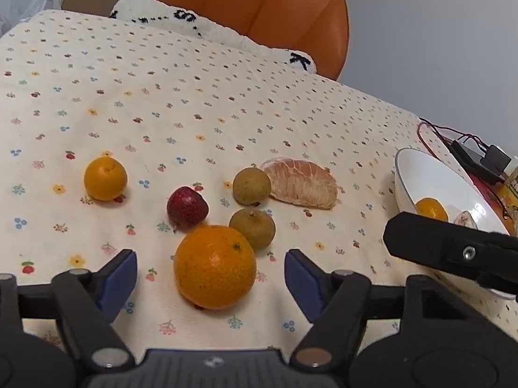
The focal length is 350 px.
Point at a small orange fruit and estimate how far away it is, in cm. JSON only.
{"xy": [215, 260], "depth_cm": 14.9}
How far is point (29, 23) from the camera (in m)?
0.34
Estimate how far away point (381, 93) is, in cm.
133.2
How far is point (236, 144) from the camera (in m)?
0.30
